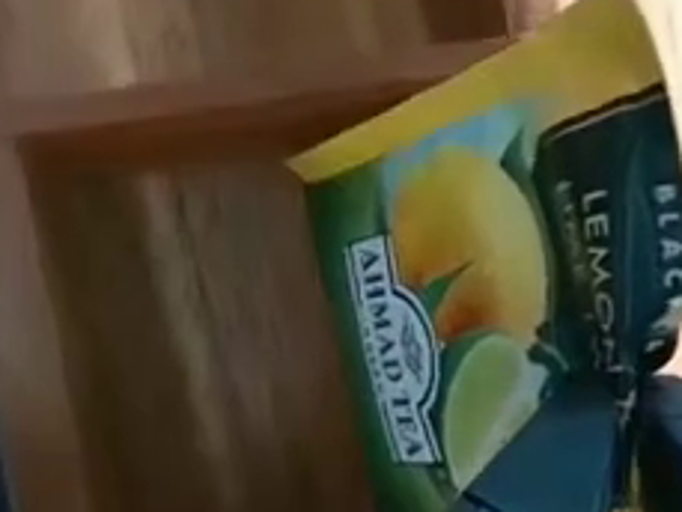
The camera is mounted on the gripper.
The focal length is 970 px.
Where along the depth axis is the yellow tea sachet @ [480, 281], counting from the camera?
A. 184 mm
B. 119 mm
B
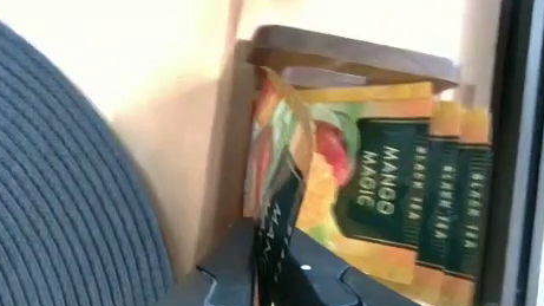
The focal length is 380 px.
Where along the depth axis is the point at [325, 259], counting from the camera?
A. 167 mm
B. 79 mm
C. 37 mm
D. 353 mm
B
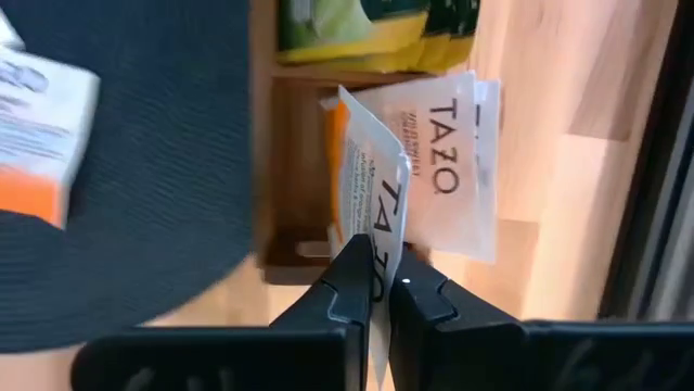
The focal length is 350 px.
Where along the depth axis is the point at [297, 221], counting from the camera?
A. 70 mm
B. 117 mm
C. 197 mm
C
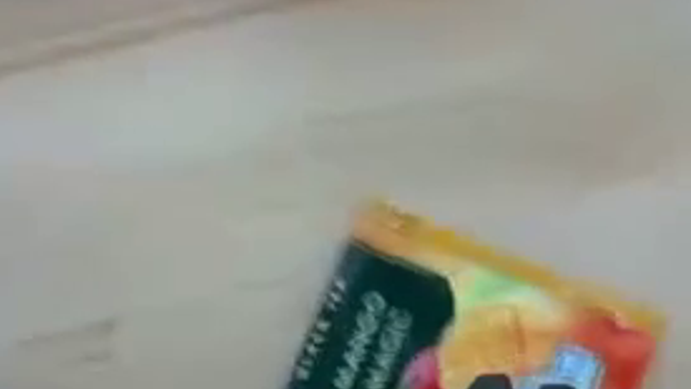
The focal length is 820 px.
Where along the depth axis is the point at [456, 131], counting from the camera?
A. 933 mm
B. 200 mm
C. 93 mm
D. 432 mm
B
